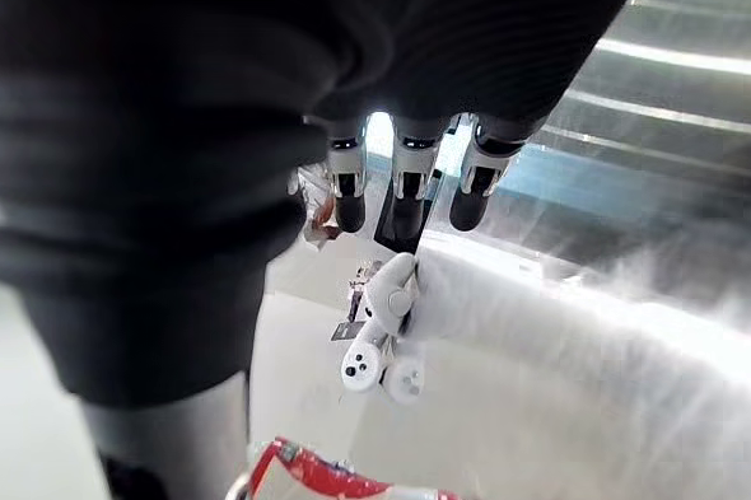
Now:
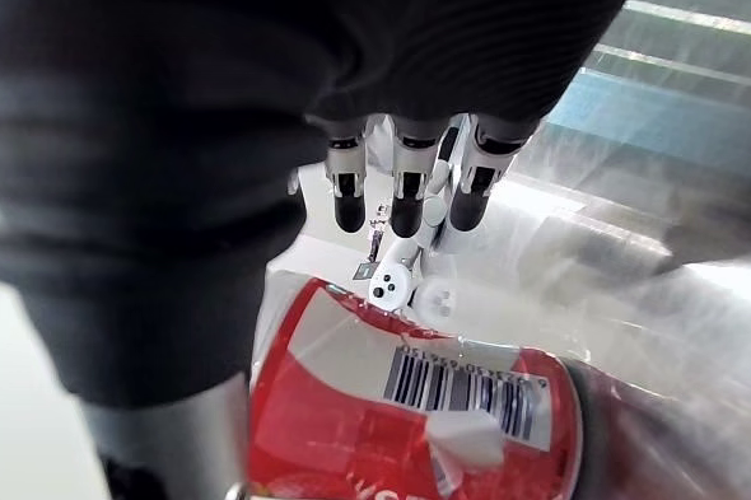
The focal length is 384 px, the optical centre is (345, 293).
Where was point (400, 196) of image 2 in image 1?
on the gripper
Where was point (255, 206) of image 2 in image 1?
on the gripper
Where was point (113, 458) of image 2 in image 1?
on the gripper
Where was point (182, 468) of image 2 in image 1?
on the gripper
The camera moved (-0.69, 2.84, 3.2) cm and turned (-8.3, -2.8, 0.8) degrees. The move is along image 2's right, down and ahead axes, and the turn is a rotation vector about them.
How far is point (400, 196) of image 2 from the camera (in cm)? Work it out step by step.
Match in image 1: it moves with the camera, so can't triangulate
Depth ≈ 20.3 cm
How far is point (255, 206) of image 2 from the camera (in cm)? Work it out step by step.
Match in image 1: it moves with the camera, so can't triangulate
Depth ≈ 5.8 cm
